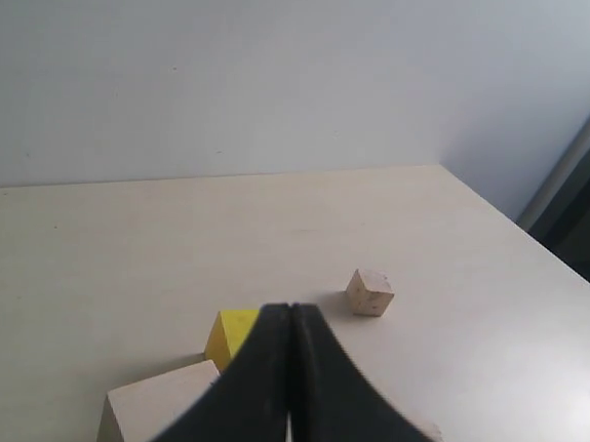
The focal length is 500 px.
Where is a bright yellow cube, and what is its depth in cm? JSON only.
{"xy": [231, 334], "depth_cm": 44.0}
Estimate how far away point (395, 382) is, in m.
0.543
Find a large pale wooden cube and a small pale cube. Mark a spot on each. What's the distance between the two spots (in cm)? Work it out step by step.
Large pale wooden cube: at (153, 408), depth ≈ 34.5 cm
Small pale cube: at (369, 293), depth ≈ 59.4 cm
Offset in the image plane ≈ 19.0 cm
Depth offset = 59.4 − 34.5 = 24.9 cm
Distance = √(offset in the image plane² + depth offset²) = √(19.0² + 24.9²) = 31.3 cm
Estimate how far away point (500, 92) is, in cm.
102.6
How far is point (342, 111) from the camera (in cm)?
82.3
